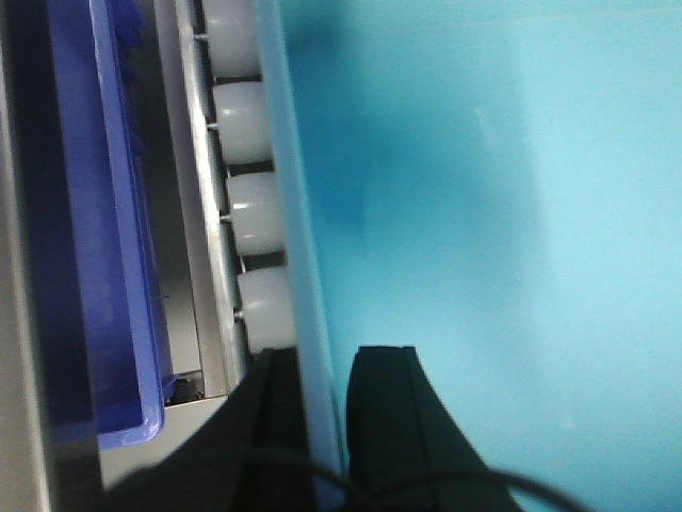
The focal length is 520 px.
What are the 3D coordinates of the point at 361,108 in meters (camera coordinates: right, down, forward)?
(0.013, -0.050, 0.210)

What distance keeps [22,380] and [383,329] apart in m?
0.132

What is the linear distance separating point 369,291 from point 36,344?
0.411ft

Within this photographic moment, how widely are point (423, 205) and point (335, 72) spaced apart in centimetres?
6.4

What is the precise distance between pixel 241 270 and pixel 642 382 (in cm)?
15.9

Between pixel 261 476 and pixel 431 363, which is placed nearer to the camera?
pixel 261 476

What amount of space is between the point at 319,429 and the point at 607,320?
0.160 meters

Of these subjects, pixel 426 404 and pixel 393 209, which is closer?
pixel 426 404

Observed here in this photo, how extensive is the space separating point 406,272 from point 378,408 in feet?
0.395

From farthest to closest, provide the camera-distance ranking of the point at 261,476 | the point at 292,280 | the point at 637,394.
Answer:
the point at 637,394 > the point at 292,280 > the point at 261,476

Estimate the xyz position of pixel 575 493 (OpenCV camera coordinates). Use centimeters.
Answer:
(9.0, 9.5, 19.2)

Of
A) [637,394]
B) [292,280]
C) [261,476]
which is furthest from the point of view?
[637,394]

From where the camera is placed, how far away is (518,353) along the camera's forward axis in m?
0.199

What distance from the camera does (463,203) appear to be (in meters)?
0.206

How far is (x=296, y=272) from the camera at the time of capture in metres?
0.106

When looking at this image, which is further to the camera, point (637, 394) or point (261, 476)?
point (637, 394)

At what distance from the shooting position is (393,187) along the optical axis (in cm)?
20.8

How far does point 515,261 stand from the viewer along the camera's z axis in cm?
20.1

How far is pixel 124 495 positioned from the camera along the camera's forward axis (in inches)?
2.49

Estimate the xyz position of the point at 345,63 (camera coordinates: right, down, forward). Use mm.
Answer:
(7, -67, 210)

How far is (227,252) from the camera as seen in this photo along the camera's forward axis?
0.703 feet

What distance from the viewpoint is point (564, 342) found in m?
0.200

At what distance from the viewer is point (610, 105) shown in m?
0.206
